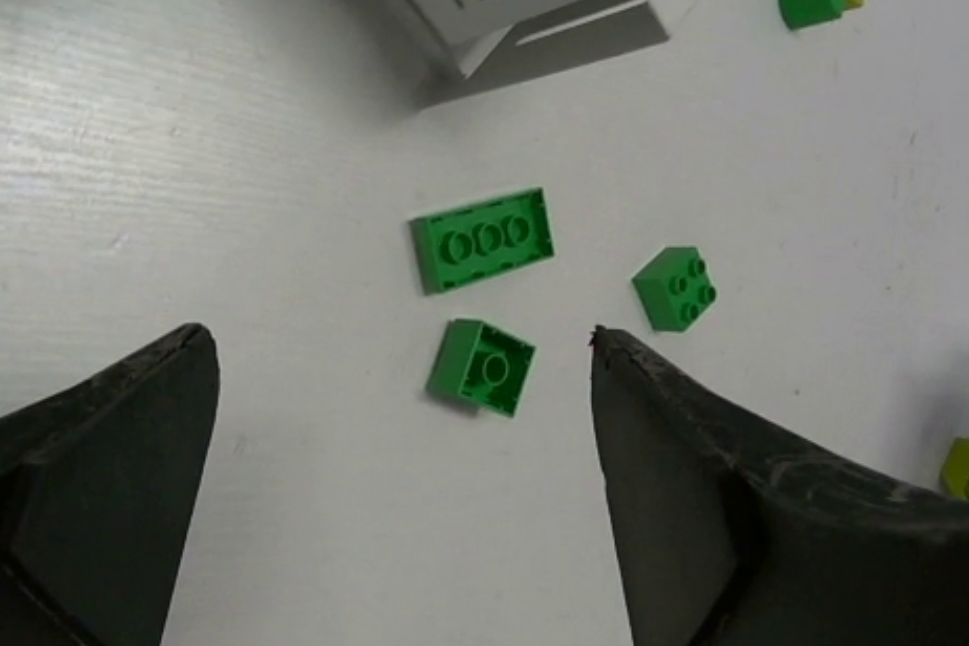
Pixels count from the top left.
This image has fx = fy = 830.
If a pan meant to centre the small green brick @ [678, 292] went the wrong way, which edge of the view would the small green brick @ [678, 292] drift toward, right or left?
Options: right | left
right
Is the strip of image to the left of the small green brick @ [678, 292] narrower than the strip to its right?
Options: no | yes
no
